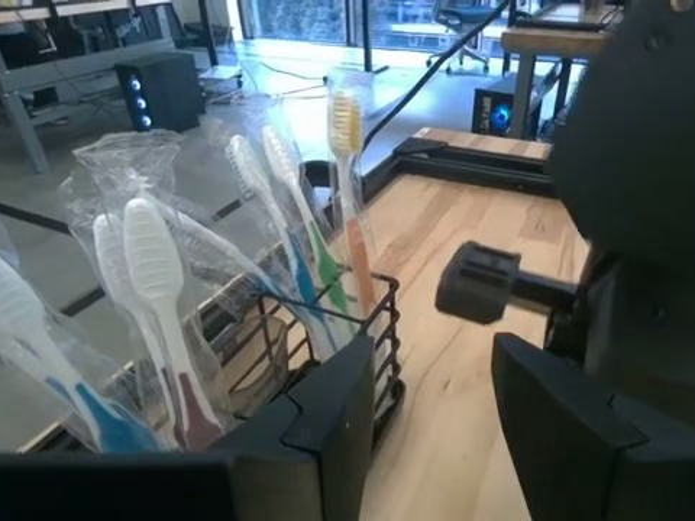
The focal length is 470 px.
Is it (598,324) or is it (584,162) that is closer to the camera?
(584,162)

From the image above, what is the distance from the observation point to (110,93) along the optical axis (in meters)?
3.853

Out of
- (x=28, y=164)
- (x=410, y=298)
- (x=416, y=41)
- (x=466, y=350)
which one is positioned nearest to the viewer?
(x=466, y=350)

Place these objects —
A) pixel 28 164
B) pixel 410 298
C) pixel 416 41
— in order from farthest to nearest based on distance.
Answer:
pixel 416 41
pixel 28 164
pixel 410 298

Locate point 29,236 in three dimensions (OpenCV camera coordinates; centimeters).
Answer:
(-152.5, -11.4, 241.3)

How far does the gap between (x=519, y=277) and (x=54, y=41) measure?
3.933 metres

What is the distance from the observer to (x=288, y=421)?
6.6 cm

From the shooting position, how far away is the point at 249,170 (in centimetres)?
25.4

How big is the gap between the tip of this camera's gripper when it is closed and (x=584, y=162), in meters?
0.061

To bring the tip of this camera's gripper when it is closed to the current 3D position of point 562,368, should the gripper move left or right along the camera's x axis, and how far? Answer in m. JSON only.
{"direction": "right", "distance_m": 0.018}

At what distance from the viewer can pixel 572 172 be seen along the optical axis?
11.8cm

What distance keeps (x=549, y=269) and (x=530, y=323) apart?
8.6 centimetres

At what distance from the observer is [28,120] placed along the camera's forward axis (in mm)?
3022

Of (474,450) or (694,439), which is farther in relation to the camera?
(474,450)

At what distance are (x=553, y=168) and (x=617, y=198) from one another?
0.060ft

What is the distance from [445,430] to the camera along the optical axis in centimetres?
29.8

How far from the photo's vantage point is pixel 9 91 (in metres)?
2.936

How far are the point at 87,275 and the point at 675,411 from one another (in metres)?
2.289

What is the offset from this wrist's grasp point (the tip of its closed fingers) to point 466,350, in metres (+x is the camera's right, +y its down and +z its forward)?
(0.071, 0.050, 0.246)

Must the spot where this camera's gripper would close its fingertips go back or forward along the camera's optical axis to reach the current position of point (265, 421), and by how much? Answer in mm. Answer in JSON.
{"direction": "back", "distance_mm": 41}

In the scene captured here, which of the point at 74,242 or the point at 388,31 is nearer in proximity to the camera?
the point at 74,242

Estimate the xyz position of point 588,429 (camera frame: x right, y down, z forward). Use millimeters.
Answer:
(33, 23, 61)

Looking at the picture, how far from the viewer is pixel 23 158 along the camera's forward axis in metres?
3.324

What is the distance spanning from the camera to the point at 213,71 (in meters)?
4.614

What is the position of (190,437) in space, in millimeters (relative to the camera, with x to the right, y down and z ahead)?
(-57, 65, 176)

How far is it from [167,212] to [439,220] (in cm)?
39.8

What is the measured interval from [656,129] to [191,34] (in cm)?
556.0
